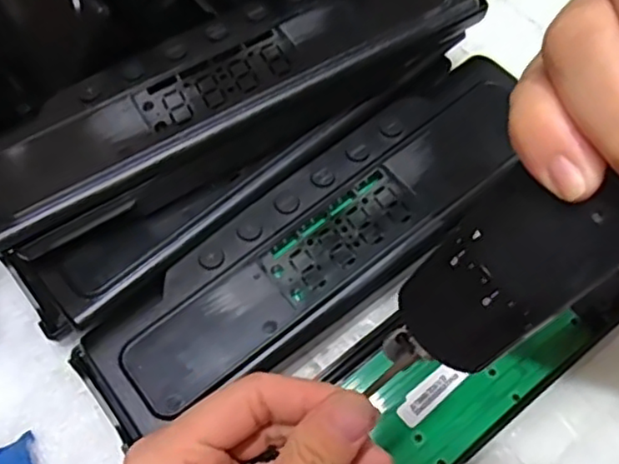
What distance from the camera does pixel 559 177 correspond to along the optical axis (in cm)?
13.9

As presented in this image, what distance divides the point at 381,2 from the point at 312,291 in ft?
0.47

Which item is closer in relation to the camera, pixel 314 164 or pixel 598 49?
pixel 598 49

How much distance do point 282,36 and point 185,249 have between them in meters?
0.11

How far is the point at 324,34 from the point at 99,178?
122 mm

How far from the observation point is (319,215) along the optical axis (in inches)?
11.82

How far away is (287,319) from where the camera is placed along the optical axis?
0.27m

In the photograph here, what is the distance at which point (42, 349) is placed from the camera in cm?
30.2

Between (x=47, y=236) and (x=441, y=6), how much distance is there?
20.7 centimetres

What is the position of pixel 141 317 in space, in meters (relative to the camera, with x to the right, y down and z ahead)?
(-0.073, 0.037, 0.278)

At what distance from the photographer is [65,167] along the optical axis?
0.27 m

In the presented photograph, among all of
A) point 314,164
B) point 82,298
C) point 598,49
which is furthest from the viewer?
point 314,164

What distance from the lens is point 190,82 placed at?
0.946 feet

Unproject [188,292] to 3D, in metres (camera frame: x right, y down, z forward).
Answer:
(-0.054, 0.027, 0.283)

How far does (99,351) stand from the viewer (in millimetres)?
271

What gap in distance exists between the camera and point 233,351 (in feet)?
0.88

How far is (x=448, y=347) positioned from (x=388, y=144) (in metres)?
0.16

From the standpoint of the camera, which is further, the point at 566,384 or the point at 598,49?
the point at 566,384

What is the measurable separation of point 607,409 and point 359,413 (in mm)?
147

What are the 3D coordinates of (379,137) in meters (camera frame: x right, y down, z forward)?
(0.034, -0.046, 0.316)

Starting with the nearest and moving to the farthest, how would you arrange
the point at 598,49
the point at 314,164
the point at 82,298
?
the point at 598,49, the point at 82,298, the point at 314,164

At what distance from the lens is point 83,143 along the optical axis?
27.4 centimetres
